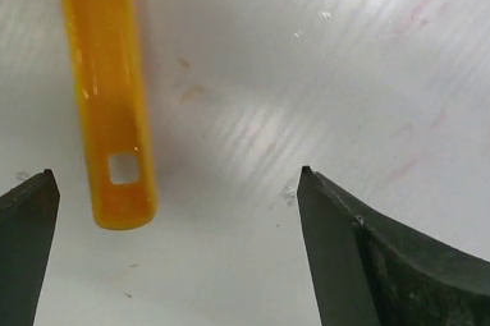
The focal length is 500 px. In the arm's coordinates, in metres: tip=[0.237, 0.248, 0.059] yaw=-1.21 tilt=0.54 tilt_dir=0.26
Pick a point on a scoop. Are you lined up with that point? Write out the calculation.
Scoop: at (99, 64)
Going straight down, the gripper lands at: (174, 129)
Gap right in the picture ≈ -0.025 m
Gap up in the picture ≈ 0.028 m
Picture right, in the arm's axes = (cos(yaw), sin(yaw)) = (cos(-1.21), sin(-1.21)) = (0.353, -0.936)
Picture up, in the arm's axes = (-sin(yaw), cos(yaw)) = (0.936, 0.353)
Move = gap right × picture right + gap up × picture up = -0.025 × (0.353, -0.936) + 0.028 × (0.936, 0.353) = (0.017, 0.033) m
New position = tip + move = (0.237, 0.248) + (0.017, 0.033) = (0.254, 0.281) m
Length of the move = √(0.017² + 0.033²) = 0.037 m
Lined up (within 0.02 m)? 0.037 ≥ 0.02, so no
